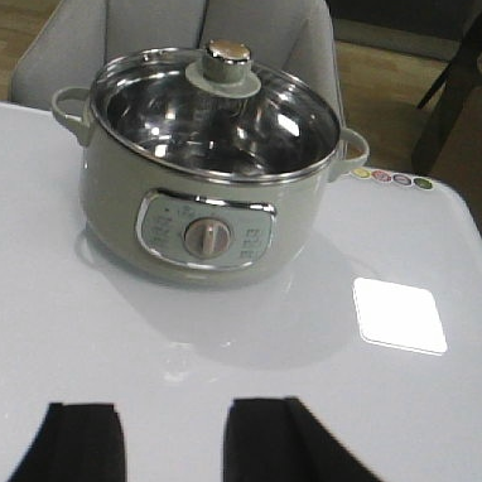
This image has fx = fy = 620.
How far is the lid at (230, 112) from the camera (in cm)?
58.5
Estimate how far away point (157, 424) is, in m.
0.491
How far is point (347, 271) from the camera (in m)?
0.672
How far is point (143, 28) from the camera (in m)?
0.900
